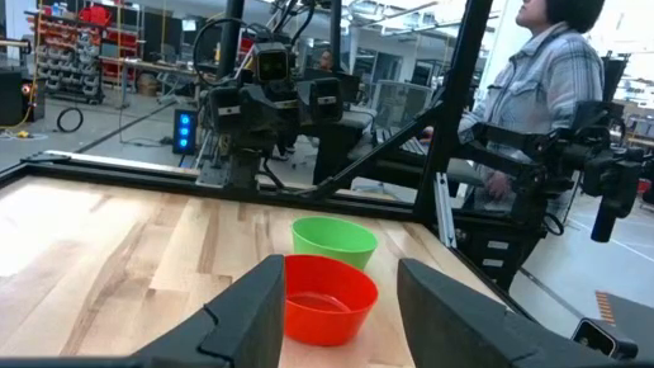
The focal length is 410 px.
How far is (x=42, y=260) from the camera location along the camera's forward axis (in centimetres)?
35.9

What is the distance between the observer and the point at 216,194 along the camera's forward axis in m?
0.604

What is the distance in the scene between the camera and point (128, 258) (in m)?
0.393

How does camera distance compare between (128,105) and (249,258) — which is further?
(128,105)

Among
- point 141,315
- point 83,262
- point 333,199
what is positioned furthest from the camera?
point 333,199

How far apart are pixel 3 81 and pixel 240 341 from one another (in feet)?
11.669

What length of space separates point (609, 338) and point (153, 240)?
0.472 meters

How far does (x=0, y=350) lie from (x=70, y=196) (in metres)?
0.261

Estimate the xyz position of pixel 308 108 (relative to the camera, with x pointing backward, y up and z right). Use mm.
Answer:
(-543, 98, -25)

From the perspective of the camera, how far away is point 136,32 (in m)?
3.723

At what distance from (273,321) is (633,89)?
13.875 feet

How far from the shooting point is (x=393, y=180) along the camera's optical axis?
798mm

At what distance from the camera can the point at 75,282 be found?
1.125ft

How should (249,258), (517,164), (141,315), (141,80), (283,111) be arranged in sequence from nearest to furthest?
(141,315) < (249,258) < (283,111) < (517,164) < (141,80)

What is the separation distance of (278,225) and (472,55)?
443 millimetres

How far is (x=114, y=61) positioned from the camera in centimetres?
362.8

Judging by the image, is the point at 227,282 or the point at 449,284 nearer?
the point at 449,284

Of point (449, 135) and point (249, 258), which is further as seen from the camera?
point (449, 135)

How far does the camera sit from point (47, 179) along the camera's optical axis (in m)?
0.514

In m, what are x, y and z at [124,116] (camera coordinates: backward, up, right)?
(-3.710, 0.626, -1.870)

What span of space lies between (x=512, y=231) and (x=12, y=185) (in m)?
0.850

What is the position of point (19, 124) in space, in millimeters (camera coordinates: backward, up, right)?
(-2964, 446, -2318)

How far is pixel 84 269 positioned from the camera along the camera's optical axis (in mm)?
361
